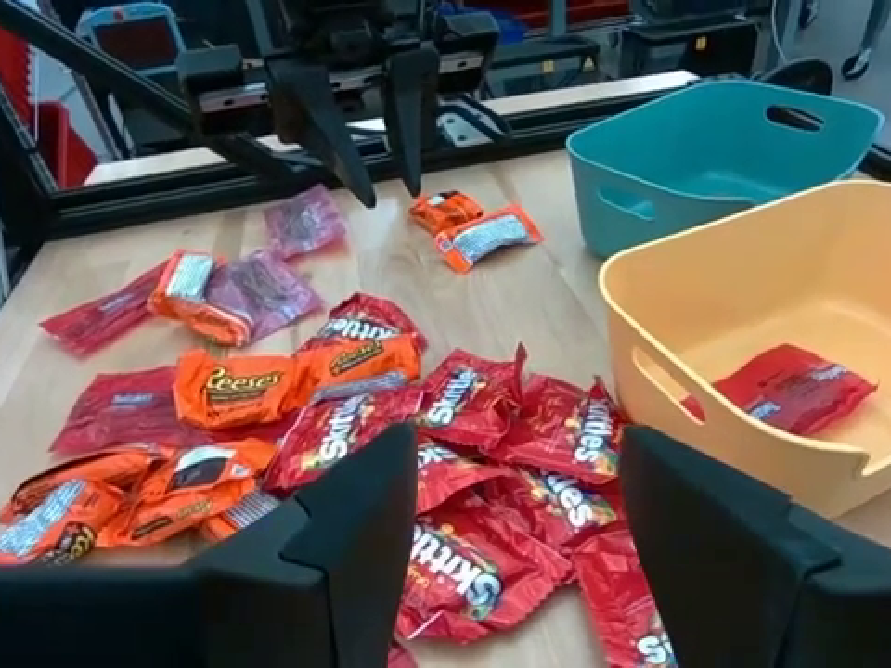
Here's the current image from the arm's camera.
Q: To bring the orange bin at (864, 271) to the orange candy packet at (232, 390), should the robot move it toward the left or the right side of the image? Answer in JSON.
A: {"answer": "left"}
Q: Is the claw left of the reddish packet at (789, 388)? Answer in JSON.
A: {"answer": true}
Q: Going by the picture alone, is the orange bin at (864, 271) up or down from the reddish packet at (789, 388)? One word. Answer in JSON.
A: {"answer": "up"}
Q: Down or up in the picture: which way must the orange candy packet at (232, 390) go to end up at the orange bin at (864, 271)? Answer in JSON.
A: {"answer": "up"}
